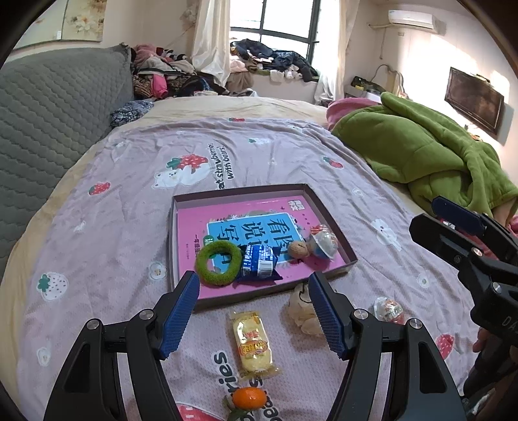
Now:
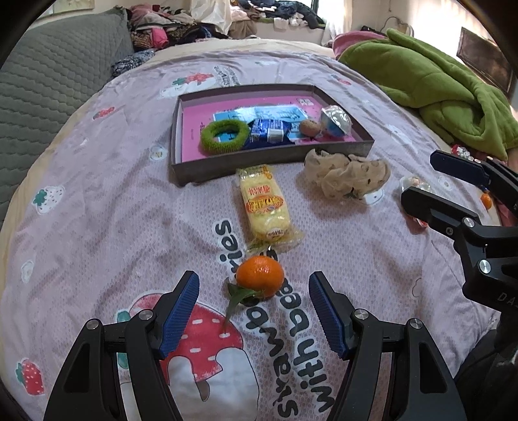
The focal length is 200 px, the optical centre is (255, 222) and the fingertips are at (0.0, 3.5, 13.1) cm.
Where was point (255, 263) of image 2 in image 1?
[246, 392]
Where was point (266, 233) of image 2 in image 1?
[254, 371]
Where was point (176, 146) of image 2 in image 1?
[173, 267]
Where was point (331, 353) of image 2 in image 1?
out of view
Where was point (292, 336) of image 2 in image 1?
out of view
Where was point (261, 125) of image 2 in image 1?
[252, 254]
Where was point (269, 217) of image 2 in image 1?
[256, 360]
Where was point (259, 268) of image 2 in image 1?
[249, 397]
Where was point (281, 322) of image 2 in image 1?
out of view
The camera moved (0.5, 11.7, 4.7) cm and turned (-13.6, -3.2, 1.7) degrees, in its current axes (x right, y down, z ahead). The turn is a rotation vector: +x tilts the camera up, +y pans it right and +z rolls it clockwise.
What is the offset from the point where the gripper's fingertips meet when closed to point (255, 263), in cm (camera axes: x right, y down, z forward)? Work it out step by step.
In image 1: (246, 392)
Lens distortion: too large to triangulate
Estimated depth ≈ 15.8 cm
Right of the camera = (x - centre x) · depth / focal length = (255 - 255) · 15.8 / 200 = 0.0 cm
Down from the camera = (y - centre y) · depth / focal length = (263 - 222) · 15.8 / 200 = 3.2 cm
From the fingertips = (right, down, depth) - fingertips = (0.0, 3.2, 15.8) - (0.0, 3.5, 13.1) = (0.0, -0.3, 2.7) cm
Between the fingers? no
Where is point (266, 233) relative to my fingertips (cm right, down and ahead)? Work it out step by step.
In image 1: (254, 371)
Lens distortion: too large to triangulate
Estimated depth ≈ 17.7 cm
Right of the camera = (x - centre x) · depth / focal length = (266 - 255) · 17.7 / 200 = 1.0 cm
Down from the camera = (y - centre y) · depth / focal length = (233 - 222) · 17.7 / 200 = 1.0 cm
From the fingertips = (right, down, depth) - fingertips = (1.0, 1.0, 17.7) - (0.0, 3.5, 13.1) = (1.0, -2.5, 4.6) cm
Between the fingers? no
